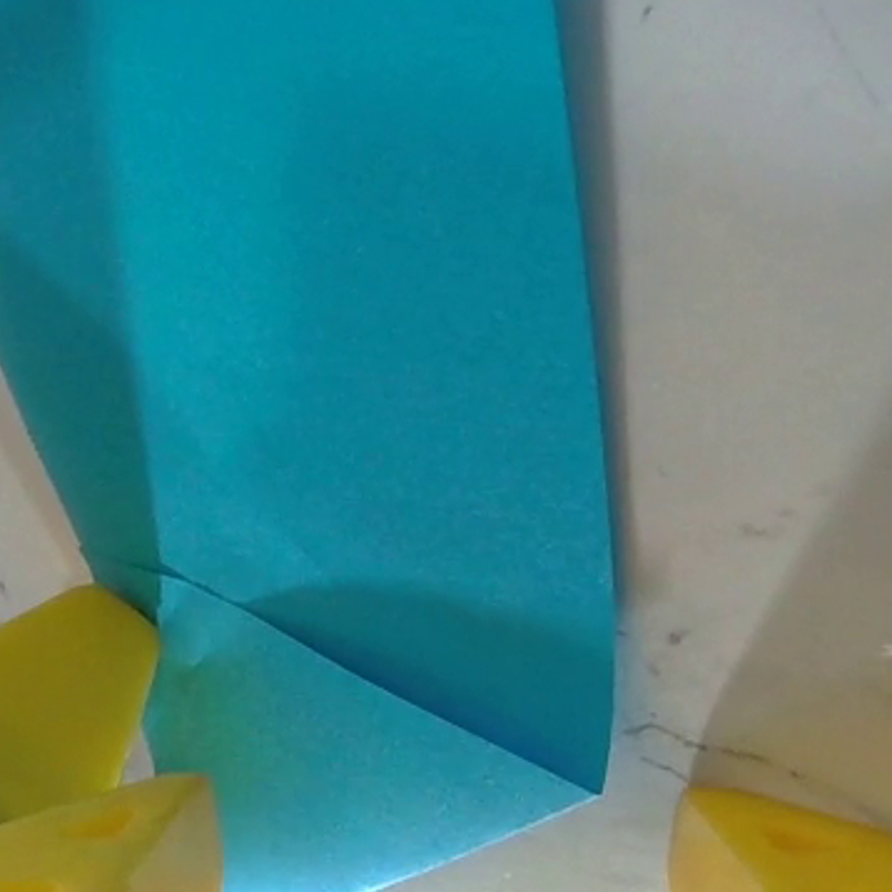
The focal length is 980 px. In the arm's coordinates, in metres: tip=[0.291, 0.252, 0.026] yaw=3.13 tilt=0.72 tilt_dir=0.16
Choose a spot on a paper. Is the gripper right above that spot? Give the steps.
Paper: at (225, 105)
Going straight down, the gripper lands at: (531, 750)
Error right in the image ≈ -0.034 m
Error up in the image ≈ 0.060 m
Image right, in the arm's axes = (cos(yaw), sin(yaw)) = (cos(3.13), sin(3.13)) = (-1.000, 0.012)
Image up, in the arm's axes = (-sin(yaw), cos(yaw)) = (-0.012, -1.000)
Move = error right * image right + error up * image up = -0.034 * (-1.000, 0.012) + 0.060 * (-0.012, -1.000) = (0.033, -0.060) m
Target = tip + move = (0.291, 0.252) + (0.033, -0.060) = (0.324, 0.192) m
Length of the move = sqrt(0.033^2 + (-0.060)^2) = 0.068 m
Lined up (within 0.02 m)? 0.068 >= 0.02, so no
